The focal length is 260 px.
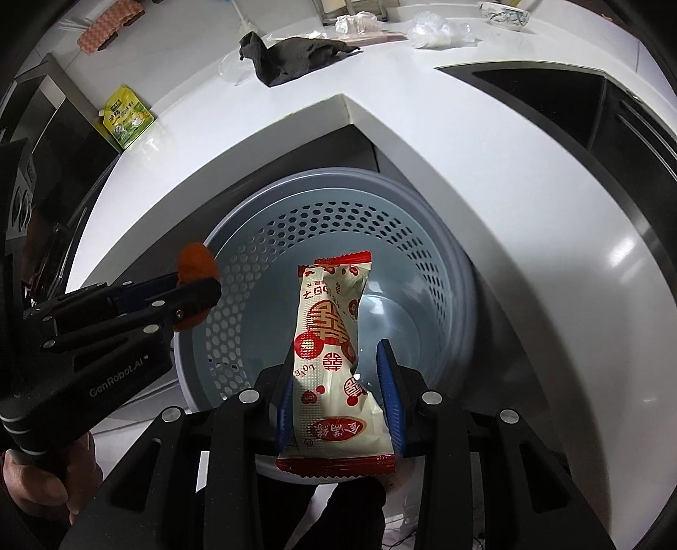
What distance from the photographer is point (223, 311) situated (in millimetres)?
276

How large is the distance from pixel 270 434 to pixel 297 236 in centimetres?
26.1

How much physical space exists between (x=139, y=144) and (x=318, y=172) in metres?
0.50

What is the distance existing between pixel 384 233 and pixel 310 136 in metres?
0.12

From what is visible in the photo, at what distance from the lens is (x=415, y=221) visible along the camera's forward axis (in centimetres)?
19.7

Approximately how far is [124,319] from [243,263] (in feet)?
0.69

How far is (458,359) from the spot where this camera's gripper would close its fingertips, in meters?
0.07

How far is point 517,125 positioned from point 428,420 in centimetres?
17.6

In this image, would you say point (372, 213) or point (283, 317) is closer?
point (372, 213)

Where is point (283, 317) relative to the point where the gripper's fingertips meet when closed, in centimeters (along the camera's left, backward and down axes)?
(8.7, -25.6, 0.7)

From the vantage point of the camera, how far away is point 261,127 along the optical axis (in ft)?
0.61

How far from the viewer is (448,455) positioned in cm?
5.1

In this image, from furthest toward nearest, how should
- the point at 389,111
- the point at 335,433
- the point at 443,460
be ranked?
the point at 389,111, the point at 335,433, the point at 443,460

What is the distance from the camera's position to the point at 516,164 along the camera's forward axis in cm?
10.3

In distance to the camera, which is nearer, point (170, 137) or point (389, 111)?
point (389, 111)

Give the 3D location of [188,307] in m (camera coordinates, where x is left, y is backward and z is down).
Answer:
(0.082, -0.124, 0.010)

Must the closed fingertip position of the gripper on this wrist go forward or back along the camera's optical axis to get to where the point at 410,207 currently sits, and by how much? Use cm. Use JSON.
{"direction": "forward", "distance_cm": 6.3}

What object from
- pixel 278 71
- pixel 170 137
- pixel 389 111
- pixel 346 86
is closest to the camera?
pixel 389 111

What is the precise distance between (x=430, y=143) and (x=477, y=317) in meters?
0.11

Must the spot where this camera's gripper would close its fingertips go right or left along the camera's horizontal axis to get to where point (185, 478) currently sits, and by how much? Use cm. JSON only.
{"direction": "left", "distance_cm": 4.4}

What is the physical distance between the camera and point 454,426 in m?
0.06

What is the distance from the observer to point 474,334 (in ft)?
0.47

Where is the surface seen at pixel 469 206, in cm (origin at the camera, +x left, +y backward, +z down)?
(-5.8, -10.3, -3.7)

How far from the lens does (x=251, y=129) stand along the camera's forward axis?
190 mm

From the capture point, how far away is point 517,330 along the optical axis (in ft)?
0.33

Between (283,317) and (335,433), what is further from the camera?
(283,317)

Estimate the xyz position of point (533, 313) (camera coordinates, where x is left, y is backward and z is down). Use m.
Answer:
(-0.078, -0.084, 0.010)
